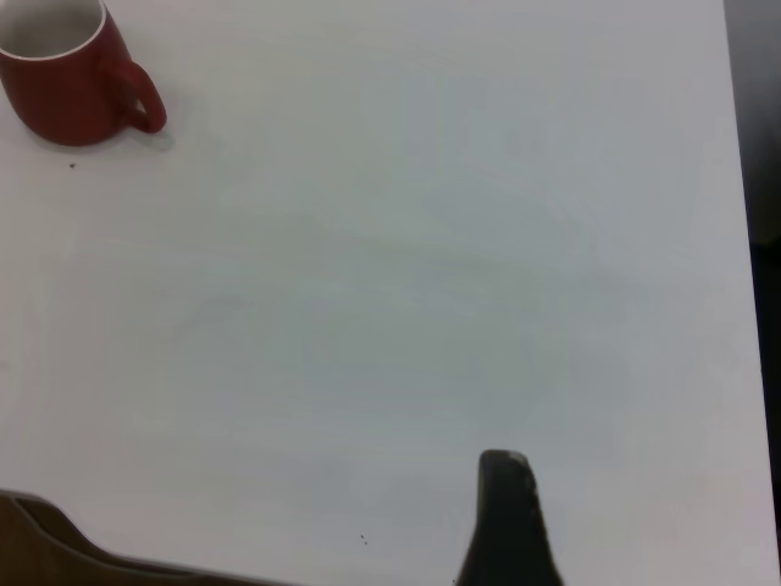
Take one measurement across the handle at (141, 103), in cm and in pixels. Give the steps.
True size ≈ 5.8 cm
Edge pixels: (119, 61), (155, 131)
Size in pixels = √((155 − 119)² + (131 − 61)²) = 79 px
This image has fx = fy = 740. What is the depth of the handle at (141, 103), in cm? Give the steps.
Distance from the camera = focal length × true size ÷ size in pixels = 740 × 5.8 ÷ 79 = 54.3 cm
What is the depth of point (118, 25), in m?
0.65
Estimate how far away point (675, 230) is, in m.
0.57
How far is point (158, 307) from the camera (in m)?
0.52
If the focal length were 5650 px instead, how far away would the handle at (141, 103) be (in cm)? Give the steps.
Distance from the camera = focal length × true size ÷ size in pixels = 5650 × 5.8 ÷ 79 = 414.8 cm
